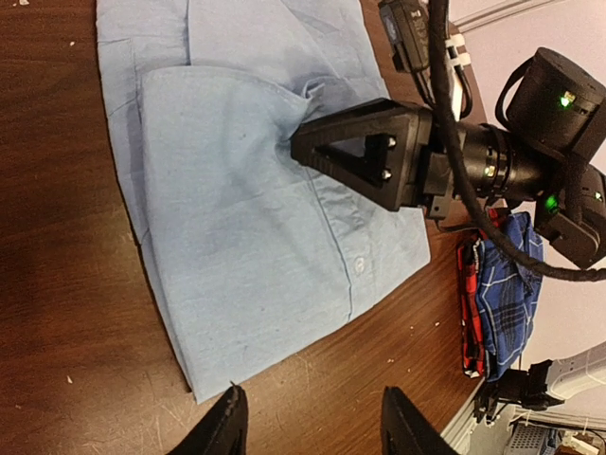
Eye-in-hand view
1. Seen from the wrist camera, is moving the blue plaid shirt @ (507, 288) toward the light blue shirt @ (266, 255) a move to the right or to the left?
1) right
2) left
2
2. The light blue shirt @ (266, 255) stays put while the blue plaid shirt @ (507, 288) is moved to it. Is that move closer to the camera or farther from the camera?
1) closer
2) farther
1
